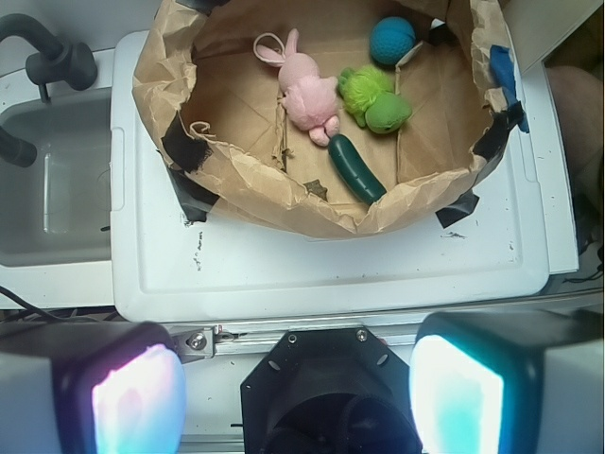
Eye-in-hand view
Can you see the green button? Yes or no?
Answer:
no
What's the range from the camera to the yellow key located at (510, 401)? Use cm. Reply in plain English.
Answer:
I can't spot any yellow key.
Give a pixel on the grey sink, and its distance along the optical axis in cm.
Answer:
(52, 189), 33.5cm
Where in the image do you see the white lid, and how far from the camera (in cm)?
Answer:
(331, 270), 28.2cm
